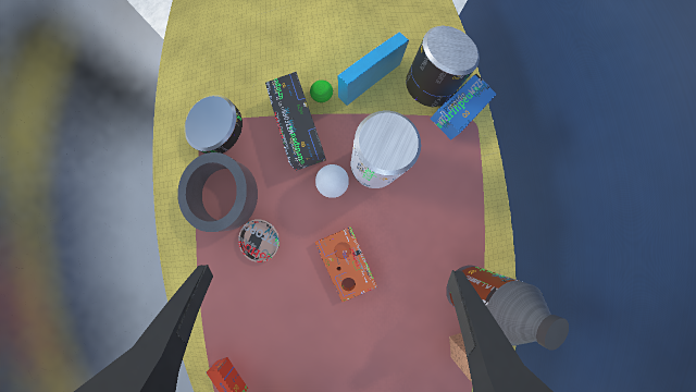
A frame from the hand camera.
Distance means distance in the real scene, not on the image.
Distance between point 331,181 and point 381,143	98 mm
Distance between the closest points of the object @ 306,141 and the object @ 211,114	53 mm
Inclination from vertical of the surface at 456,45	90 degrees
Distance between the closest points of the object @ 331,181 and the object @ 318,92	92 mm
